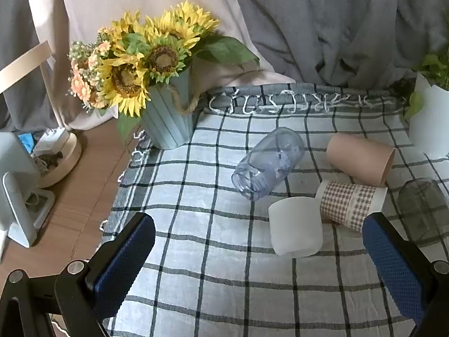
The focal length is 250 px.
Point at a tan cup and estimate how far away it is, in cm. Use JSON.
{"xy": [360, 157], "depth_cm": 36.5}
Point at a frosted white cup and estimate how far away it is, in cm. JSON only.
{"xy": [294, 218], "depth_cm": 28.3}
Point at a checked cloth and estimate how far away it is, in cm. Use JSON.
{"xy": [217, 315], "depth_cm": 24.9}
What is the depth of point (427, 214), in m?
0.33
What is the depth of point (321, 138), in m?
0.48
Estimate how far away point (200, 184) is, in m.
0.41
